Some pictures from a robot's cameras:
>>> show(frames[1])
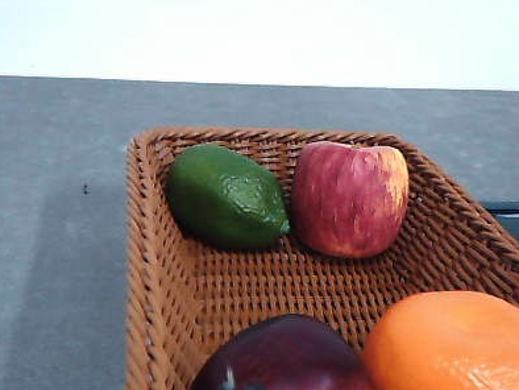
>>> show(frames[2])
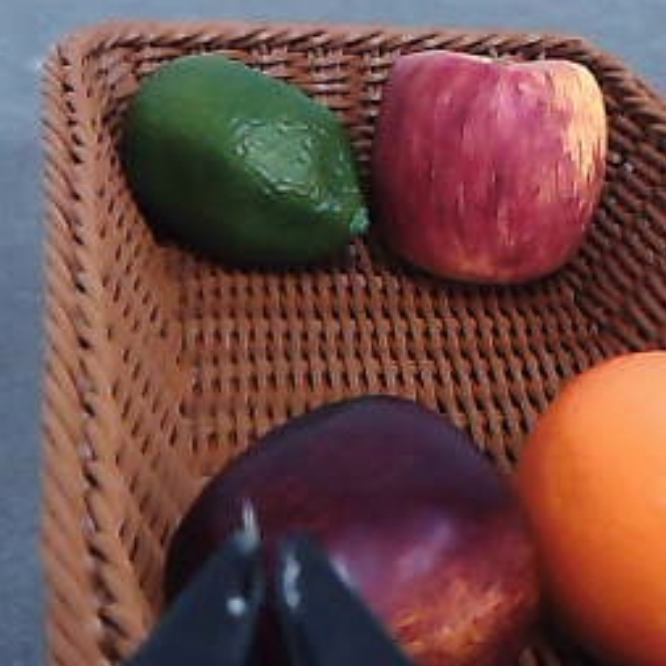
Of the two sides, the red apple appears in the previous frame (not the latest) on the right.
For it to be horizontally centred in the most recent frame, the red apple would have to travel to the left.
